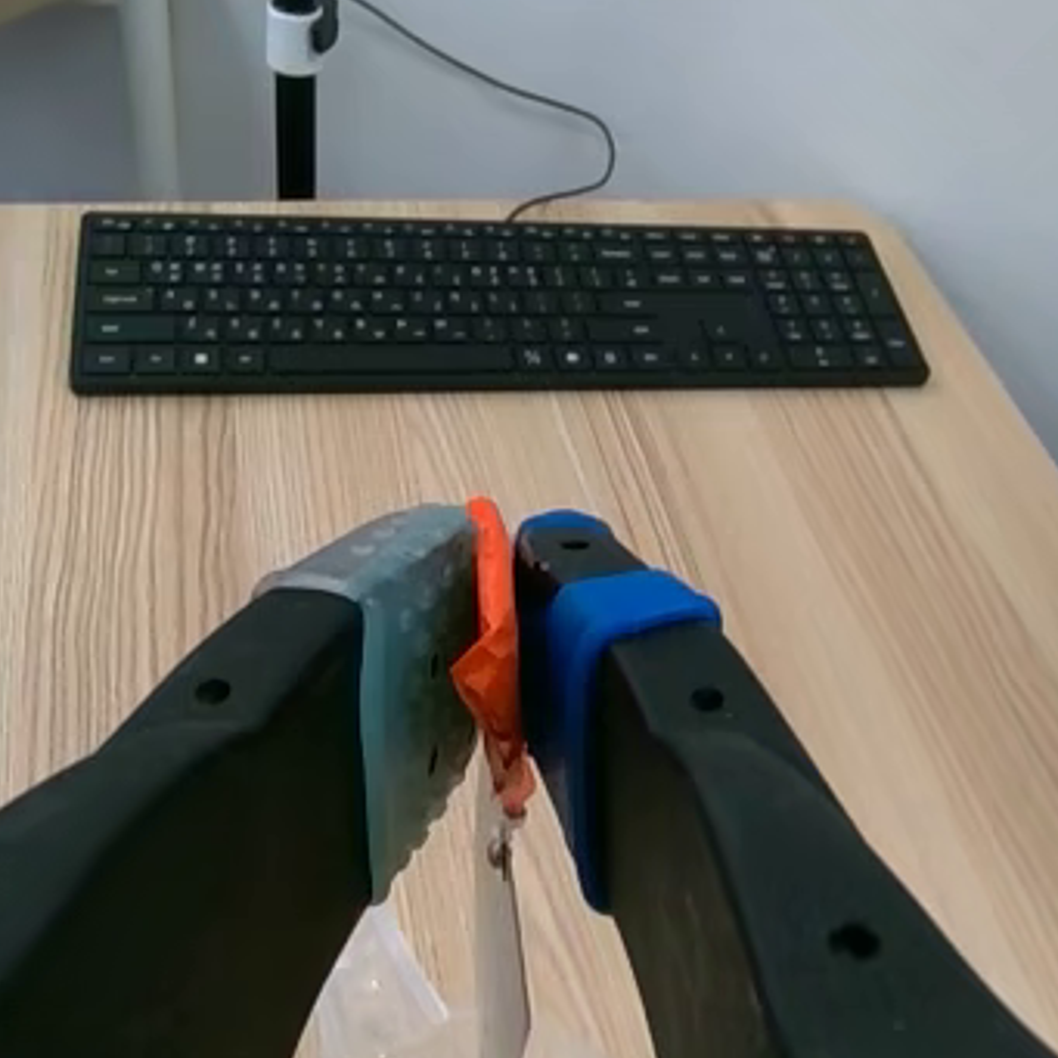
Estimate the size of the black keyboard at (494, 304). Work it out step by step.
Actual span ≈ 41.3 cm
Endpoints: (76, 304), (898, 304)
Apparent span = 898 - 76 = 822 px
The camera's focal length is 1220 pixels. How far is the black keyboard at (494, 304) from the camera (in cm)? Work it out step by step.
Depth = focal length * actual span / apparent span = 1220 * 41.3 / 822 = 61.3 cm
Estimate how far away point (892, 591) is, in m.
0.536
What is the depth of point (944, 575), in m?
0.549
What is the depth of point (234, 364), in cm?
54.0
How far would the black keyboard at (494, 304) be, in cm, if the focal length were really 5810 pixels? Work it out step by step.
Depth = focal length * actual span / apparent span = 5810 * 41.3 / 822 = 291.9 cm
